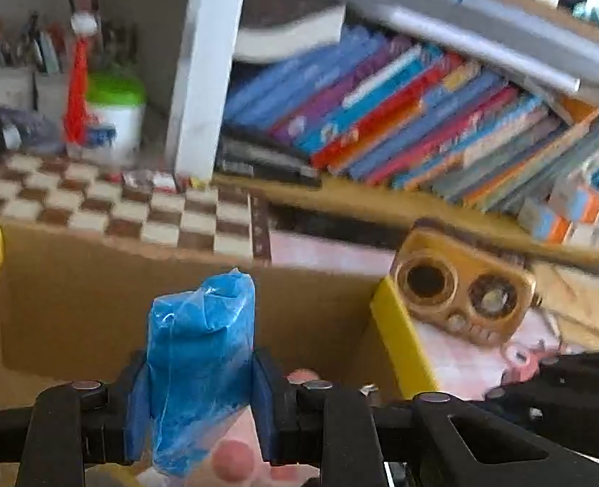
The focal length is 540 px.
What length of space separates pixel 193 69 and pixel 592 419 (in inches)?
18.35

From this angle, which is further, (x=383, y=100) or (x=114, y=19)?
(x=114, y=19)

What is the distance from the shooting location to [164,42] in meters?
0.715

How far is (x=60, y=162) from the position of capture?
1.681ft

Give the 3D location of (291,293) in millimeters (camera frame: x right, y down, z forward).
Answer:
(-4, 30, 321)

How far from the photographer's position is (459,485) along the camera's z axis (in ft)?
0.220

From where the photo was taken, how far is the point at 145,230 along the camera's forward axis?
44.2 cm

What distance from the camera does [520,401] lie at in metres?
0.169

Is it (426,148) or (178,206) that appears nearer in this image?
(178,206)

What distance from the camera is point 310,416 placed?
0.105 metres

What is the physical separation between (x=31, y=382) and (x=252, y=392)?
25.3cm

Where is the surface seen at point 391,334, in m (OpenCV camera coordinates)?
(0.054, 0.052, 0.304)

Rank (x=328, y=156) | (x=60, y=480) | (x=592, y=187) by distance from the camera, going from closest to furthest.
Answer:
(x=60, y=480) → (x=328, y=156) → (x=592, y=187)

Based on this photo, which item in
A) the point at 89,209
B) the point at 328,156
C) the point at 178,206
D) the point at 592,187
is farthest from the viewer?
the point at 592,187

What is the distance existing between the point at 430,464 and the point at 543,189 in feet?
2.391

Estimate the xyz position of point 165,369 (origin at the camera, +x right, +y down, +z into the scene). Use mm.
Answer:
(-33, 32, 131)

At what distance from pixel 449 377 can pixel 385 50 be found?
37.9 cm

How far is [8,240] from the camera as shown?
0.275m

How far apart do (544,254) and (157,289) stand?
58.5cm

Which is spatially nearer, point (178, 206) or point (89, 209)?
point (89, 209)

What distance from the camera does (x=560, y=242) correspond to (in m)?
0.704

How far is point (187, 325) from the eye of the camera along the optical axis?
0.132 meters

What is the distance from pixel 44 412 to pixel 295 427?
0.157 ft
